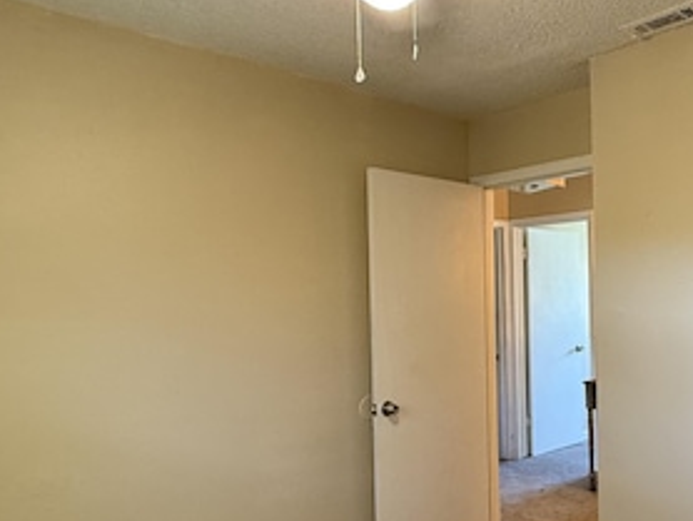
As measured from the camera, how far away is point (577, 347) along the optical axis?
6.26m

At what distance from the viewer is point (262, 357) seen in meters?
2.86

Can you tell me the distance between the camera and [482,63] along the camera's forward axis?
2751mm

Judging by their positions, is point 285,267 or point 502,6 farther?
point 285,267

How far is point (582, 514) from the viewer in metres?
3.94

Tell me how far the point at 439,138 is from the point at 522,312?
2.86 meters

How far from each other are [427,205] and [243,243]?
96cm

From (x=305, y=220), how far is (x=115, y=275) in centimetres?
81

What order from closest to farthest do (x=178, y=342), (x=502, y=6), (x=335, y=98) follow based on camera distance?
1. (x=502, y=6)
2. (x=178, y=342)
3. (x=335, y=98)

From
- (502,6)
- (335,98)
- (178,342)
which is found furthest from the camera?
(335,98)

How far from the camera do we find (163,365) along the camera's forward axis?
2.64m

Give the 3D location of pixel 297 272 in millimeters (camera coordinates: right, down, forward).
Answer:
(-168, 67, 2985)

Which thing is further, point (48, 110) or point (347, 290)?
point (347, 290)

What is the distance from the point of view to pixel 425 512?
10.4 ft

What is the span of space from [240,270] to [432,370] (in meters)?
1.07

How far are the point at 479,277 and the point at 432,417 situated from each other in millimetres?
804

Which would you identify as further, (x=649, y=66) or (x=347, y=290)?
(x=347, y=290)

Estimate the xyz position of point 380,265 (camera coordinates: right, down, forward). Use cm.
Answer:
(19, 3, 312)

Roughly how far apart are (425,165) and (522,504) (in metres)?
2.46

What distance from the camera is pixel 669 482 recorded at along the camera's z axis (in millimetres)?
2201

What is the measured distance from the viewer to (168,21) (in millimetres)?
2569

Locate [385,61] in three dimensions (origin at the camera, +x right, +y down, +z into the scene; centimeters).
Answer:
(20, -82, 283)

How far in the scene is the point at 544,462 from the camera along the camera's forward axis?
5.47 metres
